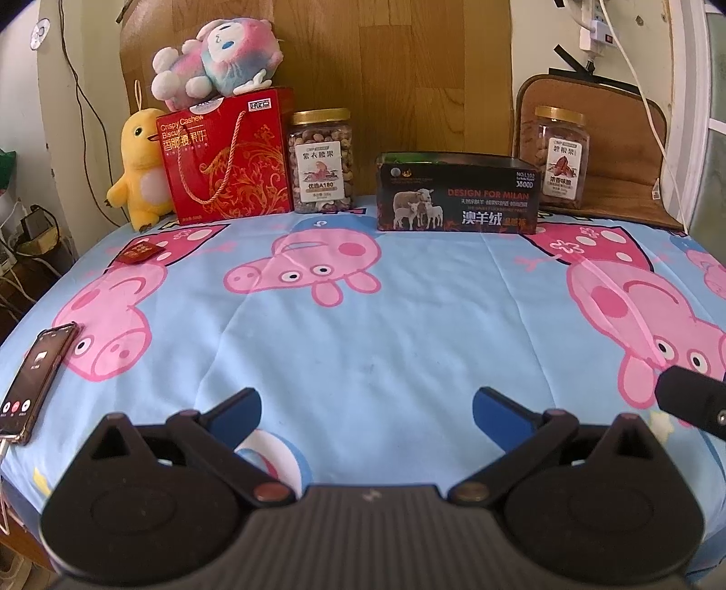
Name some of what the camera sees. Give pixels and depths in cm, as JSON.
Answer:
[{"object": "pig-print sheet", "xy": [409, 327], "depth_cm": 24.1}, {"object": "small red packet", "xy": [139, 252], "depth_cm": 37.9}, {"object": "red biscuit box", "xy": [227, 159], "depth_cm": 41.5}, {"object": "black box", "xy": [458, 193], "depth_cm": 34.7}]

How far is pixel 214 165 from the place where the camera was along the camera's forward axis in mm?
419

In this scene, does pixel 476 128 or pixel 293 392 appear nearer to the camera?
pixel 293 392

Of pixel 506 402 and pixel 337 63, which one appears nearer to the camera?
pixel 506 402

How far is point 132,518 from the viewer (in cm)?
4.3

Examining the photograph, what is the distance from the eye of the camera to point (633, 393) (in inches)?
6.86

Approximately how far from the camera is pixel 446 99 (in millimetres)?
468

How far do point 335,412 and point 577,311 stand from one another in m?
0.207

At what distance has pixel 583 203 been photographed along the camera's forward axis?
472 millimetres

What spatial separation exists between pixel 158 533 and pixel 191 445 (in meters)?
0.030

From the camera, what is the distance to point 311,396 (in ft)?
0.635

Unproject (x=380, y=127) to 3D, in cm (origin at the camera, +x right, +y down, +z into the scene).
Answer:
(1.6, -30.7, 50.5)

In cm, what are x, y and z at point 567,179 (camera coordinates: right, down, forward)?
(29.7, -20.1, 42.2)

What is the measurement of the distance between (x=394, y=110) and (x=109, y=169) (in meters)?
0.619

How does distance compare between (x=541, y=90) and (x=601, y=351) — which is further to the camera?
(x=541, y=90)

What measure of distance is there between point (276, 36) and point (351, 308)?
496mm

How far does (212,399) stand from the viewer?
7.49 inches

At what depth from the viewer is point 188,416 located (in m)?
0.083
